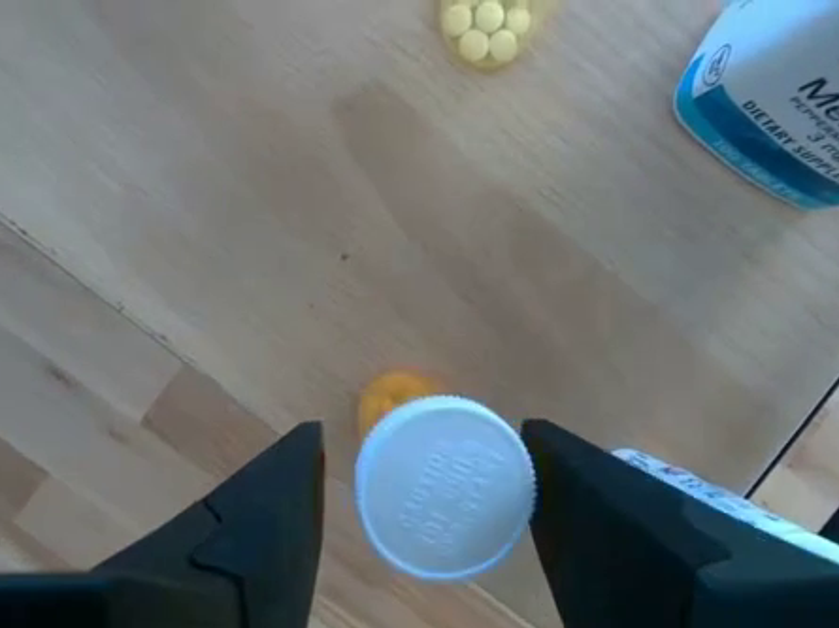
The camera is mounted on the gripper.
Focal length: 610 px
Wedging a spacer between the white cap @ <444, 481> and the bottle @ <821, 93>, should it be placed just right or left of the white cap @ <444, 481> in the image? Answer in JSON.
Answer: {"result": "right"}
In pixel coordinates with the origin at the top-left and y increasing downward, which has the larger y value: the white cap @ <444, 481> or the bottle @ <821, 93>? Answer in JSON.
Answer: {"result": "the white cap"}
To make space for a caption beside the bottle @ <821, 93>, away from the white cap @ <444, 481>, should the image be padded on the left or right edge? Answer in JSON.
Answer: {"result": "right"}
